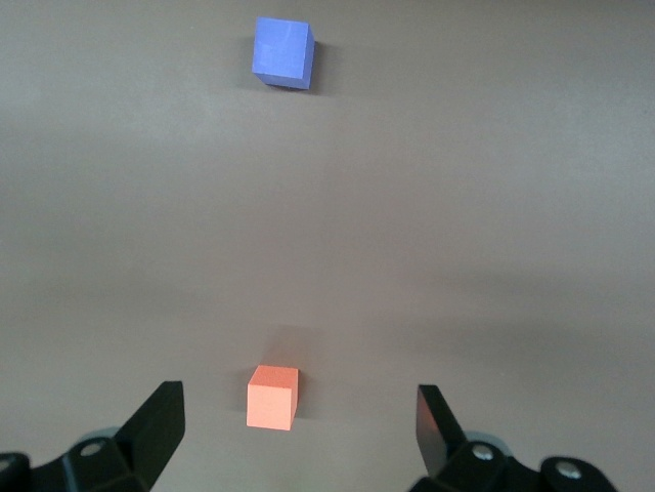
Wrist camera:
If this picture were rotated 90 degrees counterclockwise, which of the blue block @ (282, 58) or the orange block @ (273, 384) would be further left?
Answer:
the blue block
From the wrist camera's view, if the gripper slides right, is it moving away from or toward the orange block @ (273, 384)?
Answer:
away from
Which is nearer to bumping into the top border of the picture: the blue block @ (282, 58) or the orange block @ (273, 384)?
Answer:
the blue block
